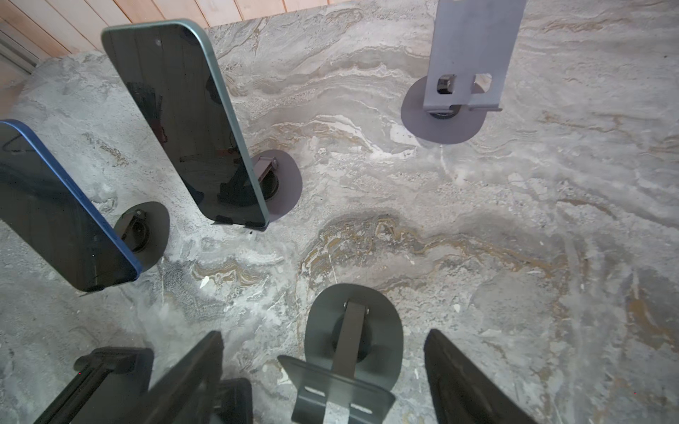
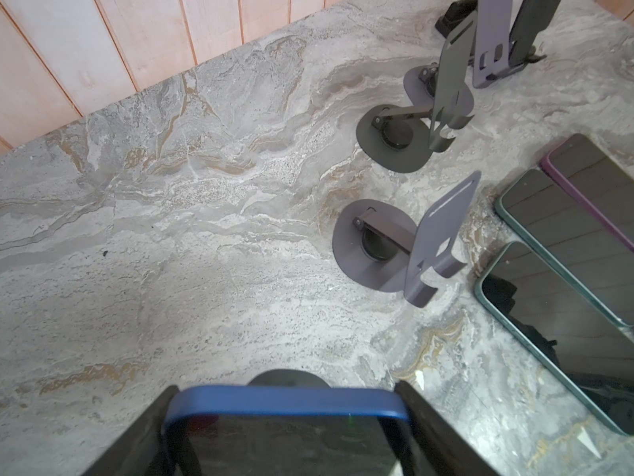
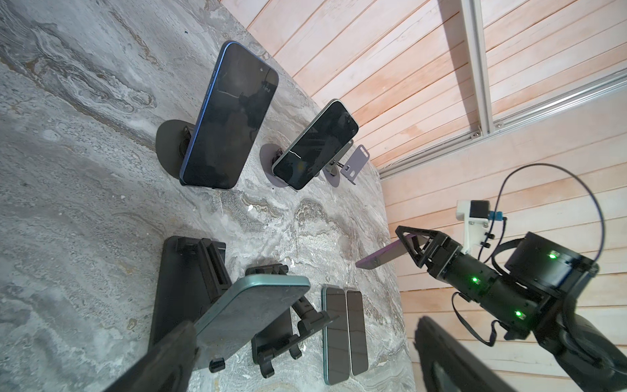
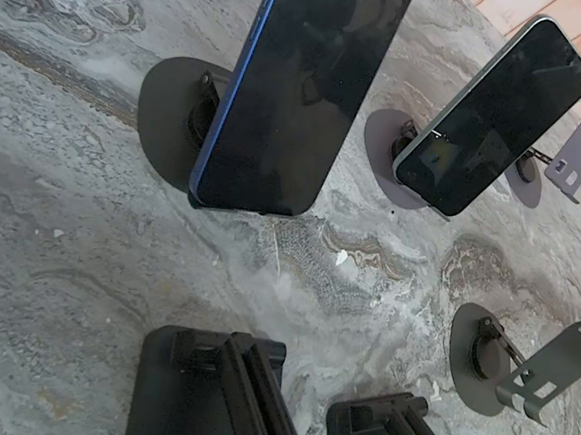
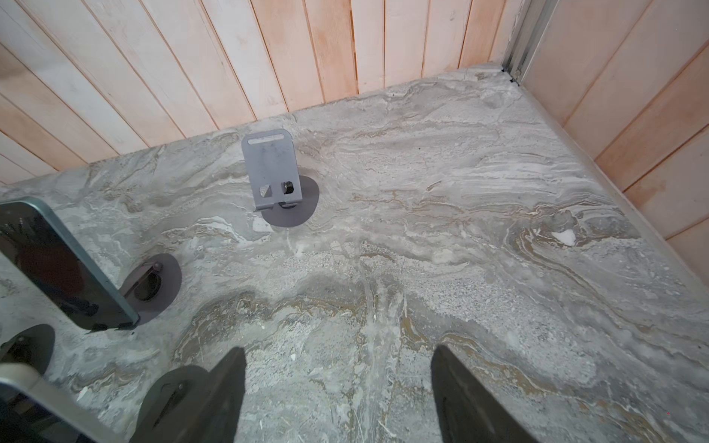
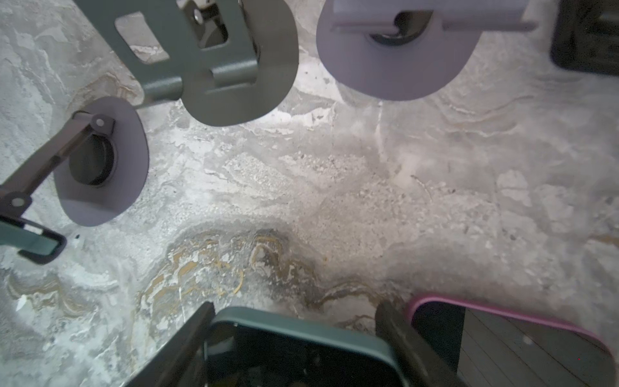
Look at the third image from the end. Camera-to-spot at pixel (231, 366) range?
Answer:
It's 0.247 meters away.
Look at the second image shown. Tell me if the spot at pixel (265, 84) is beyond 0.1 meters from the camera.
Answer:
Yes.
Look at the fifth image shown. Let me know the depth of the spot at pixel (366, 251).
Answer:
I'd say 0.306 meters.
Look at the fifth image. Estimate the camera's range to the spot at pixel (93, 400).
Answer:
Roughly 0.256 meters.
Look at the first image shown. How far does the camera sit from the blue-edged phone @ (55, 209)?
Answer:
Estimated at 0.204 meters.
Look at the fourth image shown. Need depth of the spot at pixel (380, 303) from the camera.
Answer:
About 0.351 meters.
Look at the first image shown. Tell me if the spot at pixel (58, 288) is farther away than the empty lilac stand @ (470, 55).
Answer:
Yes.
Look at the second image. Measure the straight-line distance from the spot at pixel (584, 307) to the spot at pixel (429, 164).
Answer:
Estimated: 0.175 meters.
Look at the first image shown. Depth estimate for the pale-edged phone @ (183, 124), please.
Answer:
I'd estimate 0.164 meters.
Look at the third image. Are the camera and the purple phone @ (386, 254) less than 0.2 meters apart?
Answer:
No.
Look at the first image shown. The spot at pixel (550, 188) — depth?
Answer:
0.209 meters, roughly.
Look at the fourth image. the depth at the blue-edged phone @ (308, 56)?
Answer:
It's about 0.240 meters away.
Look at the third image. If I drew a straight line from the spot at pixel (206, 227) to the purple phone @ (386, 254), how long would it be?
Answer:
~0.342 meters
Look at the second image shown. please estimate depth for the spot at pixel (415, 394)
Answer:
About 0.088 meters from the camera.
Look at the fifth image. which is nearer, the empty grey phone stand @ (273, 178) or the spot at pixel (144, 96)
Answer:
the empty grey phone stand @ (273, 178)
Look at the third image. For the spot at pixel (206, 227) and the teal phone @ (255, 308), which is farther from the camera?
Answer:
The spot at pixel (206, 227), I'd say.
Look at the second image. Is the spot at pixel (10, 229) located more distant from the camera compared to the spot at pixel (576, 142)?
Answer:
No.
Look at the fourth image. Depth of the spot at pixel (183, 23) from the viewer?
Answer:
The depth is 0.324 meters.
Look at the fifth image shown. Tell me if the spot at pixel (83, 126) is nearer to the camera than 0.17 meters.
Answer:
No.
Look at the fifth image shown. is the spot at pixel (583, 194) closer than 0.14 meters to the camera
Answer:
No.
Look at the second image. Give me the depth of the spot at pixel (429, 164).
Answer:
Close to 0.292 meters.
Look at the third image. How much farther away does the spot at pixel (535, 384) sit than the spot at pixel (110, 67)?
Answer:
Depth difference is 0.309 meters.
